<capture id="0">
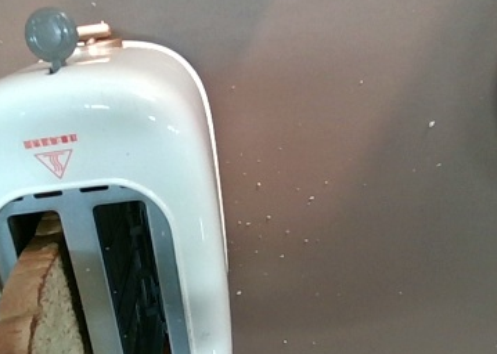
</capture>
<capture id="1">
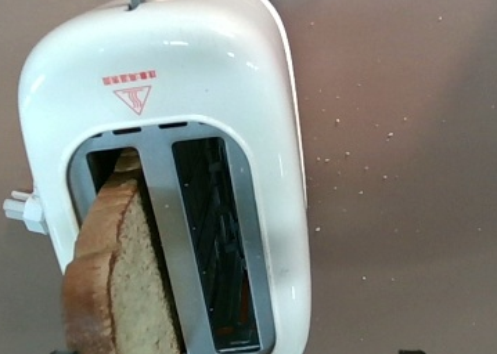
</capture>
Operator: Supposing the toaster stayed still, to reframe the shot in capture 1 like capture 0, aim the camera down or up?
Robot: up
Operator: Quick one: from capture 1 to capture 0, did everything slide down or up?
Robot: down
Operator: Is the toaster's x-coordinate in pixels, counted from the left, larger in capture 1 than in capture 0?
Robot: yes
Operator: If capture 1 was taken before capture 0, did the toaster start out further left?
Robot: no
